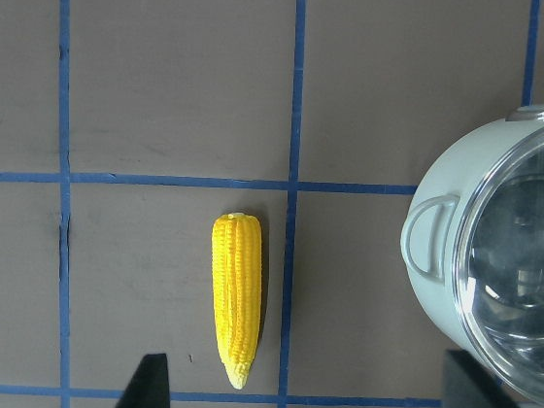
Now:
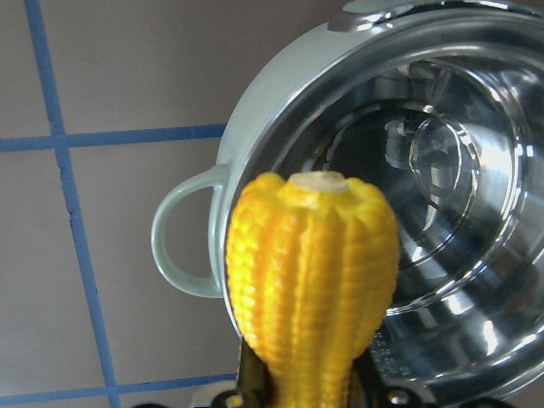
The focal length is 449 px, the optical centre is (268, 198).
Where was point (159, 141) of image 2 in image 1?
[360, 192]
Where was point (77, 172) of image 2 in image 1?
[299, 209]
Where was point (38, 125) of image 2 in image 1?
[281, 173]
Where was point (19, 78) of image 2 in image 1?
[277, 141]
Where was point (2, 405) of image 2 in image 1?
[188, 405]
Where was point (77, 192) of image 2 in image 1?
[295, 224]
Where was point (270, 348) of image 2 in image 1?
moved
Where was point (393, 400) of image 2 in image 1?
on the gripper
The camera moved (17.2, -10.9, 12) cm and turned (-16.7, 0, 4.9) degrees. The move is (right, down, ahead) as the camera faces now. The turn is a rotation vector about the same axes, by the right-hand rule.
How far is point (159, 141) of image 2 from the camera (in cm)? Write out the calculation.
In image 1: (360, 192)
Lens distortion: small
Without the rotation = (360, 192) rotated by (16.7, 0, -4.9) degrees = (358, 48)
Shift in x = 358 − 159 = 199 px
Pixels from centre = 358 − 268 = 90 px
Depth = (focal length × move right − pixels from centre × move ahead) ÷ shift = (449 × 17.2 − 90 × 12) ÷ 199 = (7722.8 − 1080) ÷ 199 = 6642.8 ÷ 199 = 33.4 cm
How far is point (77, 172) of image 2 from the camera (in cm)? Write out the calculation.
In image 1: (299, 209)
Lens distortion: small
Without the rotation = (299, 209) rotated by (16.7, 0, -4.9) degrees = (295, 73)
Shift in x = 295 − 77 = 218 px
Pixels from centre = 295 − 268 = 27 px
Depth = (focal length × move right − pixels from centre × move ahead) ÷ shift = (449 × 17.2 − 27 × 12) ÷ 218 = (7722.8 − 324) ÷ 218 = 7398.8 ÷ 218 = 33.9 cm
